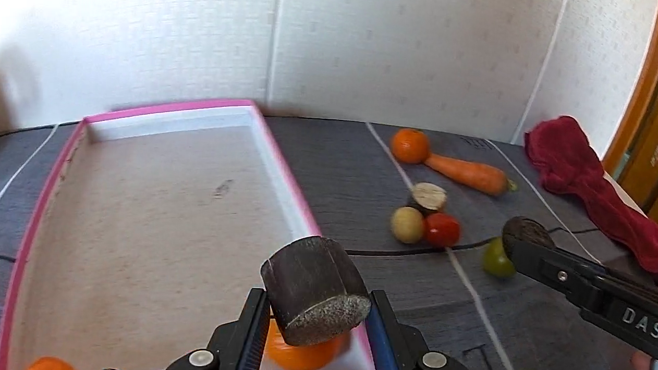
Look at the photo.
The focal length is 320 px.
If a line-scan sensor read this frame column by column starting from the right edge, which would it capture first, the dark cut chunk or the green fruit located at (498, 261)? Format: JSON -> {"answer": "the green fruit"}
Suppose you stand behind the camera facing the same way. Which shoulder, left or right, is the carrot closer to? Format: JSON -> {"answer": "right"}
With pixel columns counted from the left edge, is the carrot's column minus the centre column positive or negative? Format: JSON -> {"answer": "positive"}
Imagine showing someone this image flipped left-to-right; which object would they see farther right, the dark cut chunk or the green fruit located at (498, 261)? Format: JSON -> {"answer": "the dark cut chunk"}
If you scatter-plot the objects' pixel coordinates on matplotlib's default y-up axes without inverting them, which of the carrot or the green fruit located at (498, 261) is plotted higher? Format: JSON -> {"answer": "the green fruit"}
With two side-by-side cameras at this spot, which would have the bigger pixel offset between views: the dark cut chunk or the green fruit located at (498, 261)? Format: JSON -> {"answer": "the dark cut chunk"}
